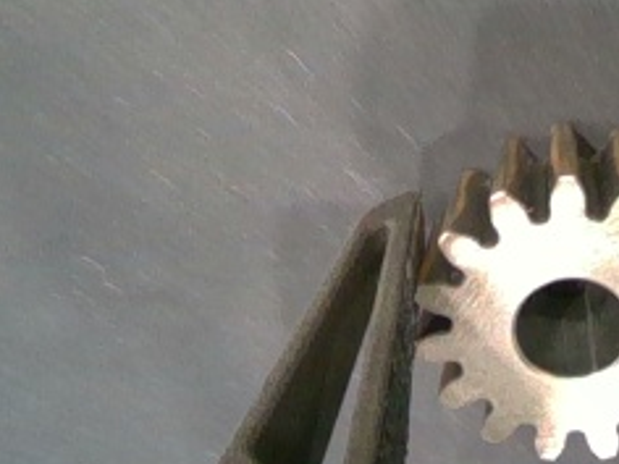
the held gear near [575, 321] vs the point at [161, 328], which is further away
The point at [161, 328].
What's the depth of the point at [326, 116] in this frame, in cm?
12.8 cm.
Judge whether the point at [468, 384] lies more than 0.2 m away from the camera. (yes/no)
No.
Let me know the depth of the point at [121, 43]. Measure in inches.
5.2 in.
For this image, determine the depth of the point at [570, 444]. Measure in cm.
14.1 cm.
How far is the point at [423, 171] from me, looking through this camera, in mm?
127 mm.
